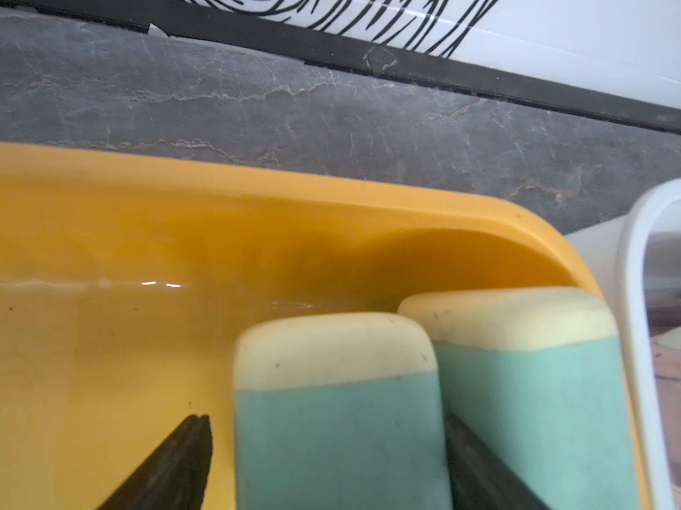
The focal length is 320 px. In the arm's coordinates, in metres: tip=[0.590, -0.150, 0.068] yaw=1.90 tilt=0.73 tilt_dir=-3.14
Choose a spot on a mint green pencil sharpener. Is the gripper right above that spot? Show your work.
Mint green pencil sharpener: pixel (340, 433)
Where the gripper would land: (318, 427)
Gap right in the image ≈ -0.002 m
Gap up in the image ≈ 0.006 m
Image right, in the arm's axes = (cos(yaw), sin(yaw)) = (cos(1.90), sin(1.90)) = (-0.323, 0.946)
Image up, in the arm's axes = (-sin(yaw), cos(yaw)) = (-0.946, -0.323)
Move = gap right * image right + gap up * image up = -0.002 * (-0.323, 0.946) + 0.006 * (-0.946, -0.323) = (-0.005, -0.004) m
New position = tip + move = (0.590, -0.150) + (-0.005, -0.004) = (0.585, -0.154) m
Distance to move = sqrt((-0.005)^2 + (-0.004)^2) = 0.006 m
Lined up (within 0.02 m)? 0.006 < 0.02, so yes
